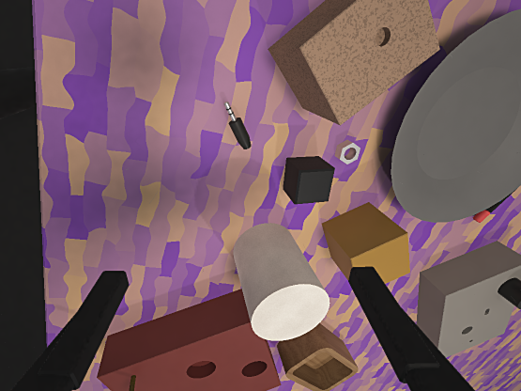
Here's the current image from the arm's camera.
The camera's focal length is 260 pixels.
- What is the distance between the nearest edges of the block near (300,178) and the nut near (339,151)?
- Approx. 15 mm.
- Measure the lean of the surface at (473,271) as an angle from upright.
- Approx. 0 deg.
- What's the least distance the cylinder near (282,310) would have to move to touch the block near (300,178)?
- Approx. 35 mm.
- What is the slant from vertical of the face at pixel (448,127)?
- Approx. 90 deg.
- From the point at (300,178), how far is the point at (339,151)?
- Approx. 48 mm.
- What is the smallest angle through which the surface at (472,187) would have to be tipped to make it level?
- Approx. 26 deg.
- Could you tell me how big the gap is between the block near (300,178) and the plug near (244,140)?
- Approx. 33 mm.
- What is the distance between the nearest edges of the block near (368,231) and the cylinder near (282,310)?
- Approx. 30 mm.
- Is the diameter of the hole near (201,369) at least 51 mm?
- No.
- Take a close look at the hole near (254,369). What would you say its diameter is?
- Approx. 27 mm.
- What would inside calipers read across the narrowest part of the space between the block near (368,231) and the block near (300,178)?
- Approx. 43 mm.
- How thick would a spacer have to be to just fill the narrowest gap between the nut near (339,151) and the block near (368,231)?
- Approx. 55 mm.
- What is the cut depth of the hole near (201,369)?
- Approx. 11 mm.
